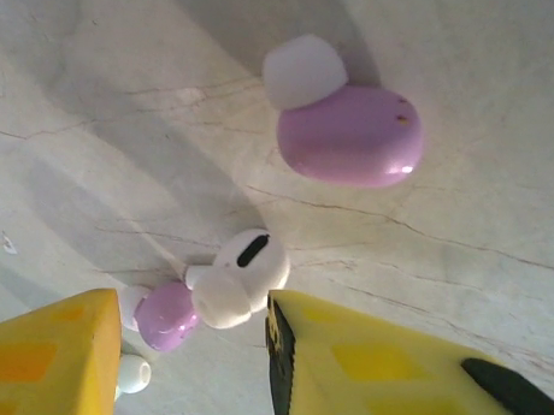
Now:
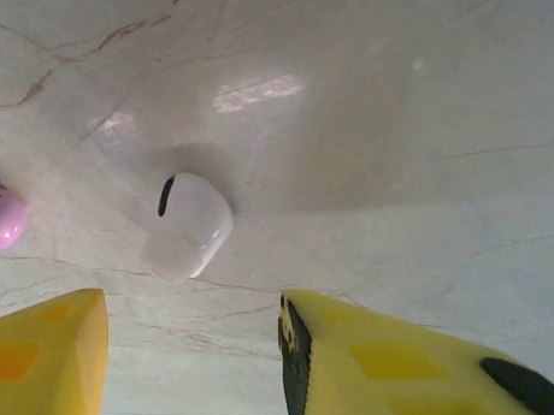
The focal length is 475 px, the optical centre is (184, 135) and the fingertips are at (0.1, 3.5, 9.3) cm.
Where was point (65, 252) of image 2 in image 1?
[417, 209]
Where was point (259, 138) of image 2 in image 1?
out of view
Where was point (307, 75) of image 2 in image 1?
out of view
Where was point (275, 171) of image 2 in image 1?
out of view
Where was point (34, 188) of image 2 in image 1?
[443, 97]
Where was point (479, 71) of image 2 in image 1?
out of view
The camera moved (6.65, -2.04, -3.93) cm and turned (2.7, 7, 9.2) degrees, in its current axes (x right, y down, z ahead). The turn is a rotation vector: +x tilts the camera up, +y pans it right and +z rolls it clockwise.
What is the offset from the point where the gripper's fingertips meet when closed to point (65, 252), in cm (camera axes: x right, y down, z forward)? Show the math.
Same point in image 1: (417, 209)
Lens distortion: small
With the camera's turn undone = (417, 209) rotated by (-2.7, -7, -9.2) degrees = (360, 196)
Disparity in x = 360 - 65 = 295 px
Pixels from centre = 360 - 184 = 176 px
Depth = (focal length × move right - pixels from centre × move ahead) / disparity = (475 × 6.65 - 176 × (-3.93)) / 295 = (3158.75 - (-691.68)) / 295 = 3850.43 / 295 = 13.1 cm
Right of the camera = (x - centre x) × depth / focal length = (65 - 184) × 13.1 / 475 = -3.3 cm
Down from the camera = (y - centre y) × depth / focal length = (252 - 135) × 13.1 / 475 = 3.2 cm
From the fingertips = (right, down, depth) - fingertips = (-3.3, 3.2, 13.1) - (0.1, 3.5, 9.3) = (-3.4, -0.3, 3.8) cm
Between the fingers? no
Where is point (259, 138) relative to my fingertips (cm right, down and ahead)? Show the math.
Same point in image 1: out of view, so can't triangulate
Depth by eye ≈ 9.5 cm
Right of the camera = (x - centre x) × depth / focal length = (259 - 184) × 9.5 / 475 = 1.5 cm
Down from the camera = (y - centre y) × depth / focal length = (138 - 135) × 9.5 / 475 = 0.1 cm
From the fingertips = (right, down, depth) - fingertips = (1.5, 0.1, 9.5) - (0.1, 3.5, 9.3) = (1.4, -3.4, 0.2) cm
Between the fingers? no
